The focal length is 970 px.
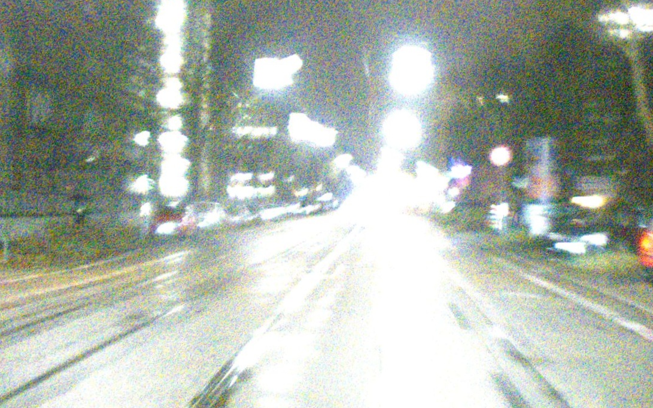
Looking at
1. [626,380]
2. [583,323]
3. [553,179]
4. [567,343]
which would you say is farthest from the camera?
[553,179]

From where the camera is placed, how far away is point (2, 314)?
13.7m

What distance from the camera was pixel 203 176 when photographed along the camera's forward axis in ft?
158

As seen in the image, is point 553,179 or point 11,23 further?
point 11,23

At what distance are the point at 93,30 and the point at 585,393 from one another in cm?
2677

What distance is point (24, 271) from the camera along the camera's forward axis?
2356 cm

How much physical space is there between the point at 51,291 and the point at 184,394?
33.7ft

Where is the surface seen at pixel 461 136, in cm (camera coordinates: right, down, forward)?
(515, -245, 3660)

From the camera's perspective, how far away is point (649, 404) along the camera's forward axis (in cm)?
742

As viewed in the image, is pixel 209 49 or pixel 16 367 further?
pixel 209 49

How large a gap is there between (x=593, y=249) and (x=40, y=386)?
18.2 meters

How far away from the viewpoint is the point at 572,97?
3558 centimetres

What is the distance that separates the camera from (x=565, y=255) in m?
24.3

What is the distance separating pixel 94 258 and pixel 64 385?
68.5 feet

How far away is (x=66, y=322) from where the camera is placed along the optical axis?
502 inches

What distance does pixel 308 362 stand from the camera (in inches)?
366

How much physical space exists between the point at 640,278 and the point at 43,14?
53440 mm

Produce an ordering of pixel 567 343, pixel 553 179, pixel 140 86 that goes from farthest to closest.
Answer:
pixel 553 179 > pixel 140 86 > pixel 567 343

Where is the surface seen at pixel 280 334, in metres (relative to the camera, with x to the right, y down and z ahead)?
(-0.53, 1.43, 11.28)

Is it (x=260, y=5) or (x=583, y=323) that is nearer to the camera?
(x=583, y=323)

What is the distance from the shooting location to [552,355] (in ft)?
32.6

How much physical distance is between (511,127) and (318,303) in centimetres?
2321

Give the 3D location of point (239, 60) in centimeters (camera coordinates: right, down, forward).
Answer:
(-421, -668, 4760)
